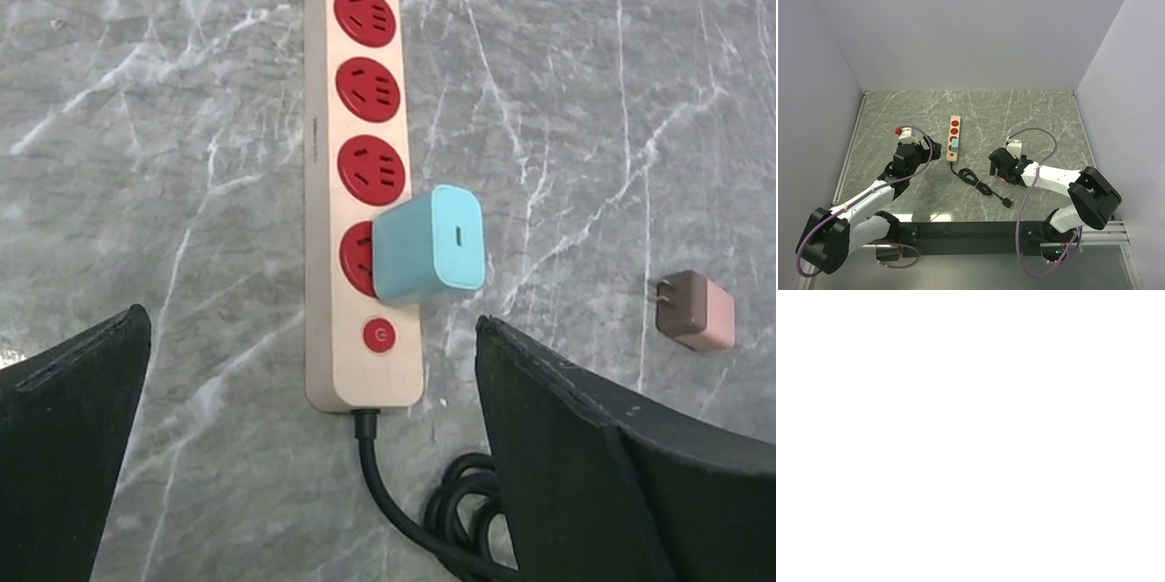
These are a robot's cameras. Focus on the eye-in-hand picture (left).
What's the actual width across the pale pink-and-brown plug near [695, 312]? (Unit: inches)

Approximately 2.1 in

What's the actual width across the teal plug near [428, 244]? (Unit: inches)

Approximately 1.9 in

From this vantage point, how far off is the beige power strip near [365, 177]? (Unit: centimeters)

Approximately 28.4 cm

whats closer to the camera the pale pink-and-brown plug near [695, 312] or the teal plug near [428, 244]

The teal plug

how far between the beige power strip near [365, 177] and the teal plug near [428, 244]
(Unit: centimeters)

Approximately 6.2 cm

